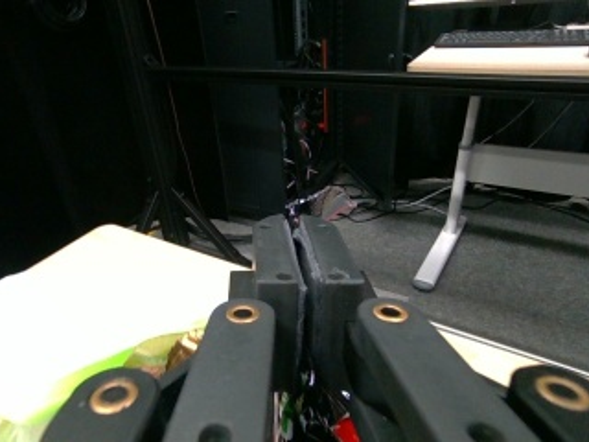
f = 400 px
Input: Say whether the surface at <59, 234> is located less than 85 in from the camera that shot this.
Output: yep
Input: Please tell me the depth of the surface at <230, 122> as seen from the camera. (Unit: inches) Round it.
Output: about 62 in
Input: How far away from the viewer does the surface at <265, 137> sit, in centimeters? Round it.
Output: about 157 cm
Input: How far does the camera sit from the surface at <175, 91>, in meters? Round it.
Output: about 1.37 m
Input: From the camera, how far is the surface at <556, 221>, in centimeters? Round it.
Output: about 178 cm
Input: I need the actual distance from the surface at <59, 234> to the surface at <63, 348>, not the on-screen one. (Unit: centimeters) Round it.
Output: about 108 cm
